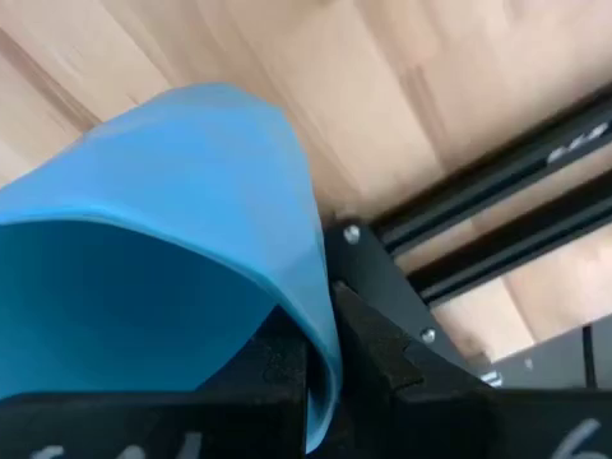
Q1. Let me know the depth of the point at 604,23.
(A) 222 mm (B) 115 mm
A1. A

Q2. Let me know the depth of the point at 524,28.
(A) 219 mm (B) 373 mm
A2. A

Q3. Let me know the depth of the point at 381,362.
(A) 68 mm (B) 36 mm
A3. A

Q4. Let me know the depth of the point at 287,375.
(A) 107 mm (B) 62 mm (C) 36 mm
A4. B

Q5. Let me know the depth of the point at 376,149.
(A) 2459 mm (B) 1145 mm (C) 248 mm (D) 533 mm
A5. C

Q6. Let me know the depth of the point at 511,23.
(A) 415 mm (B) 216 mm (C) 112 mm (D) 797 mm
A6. B

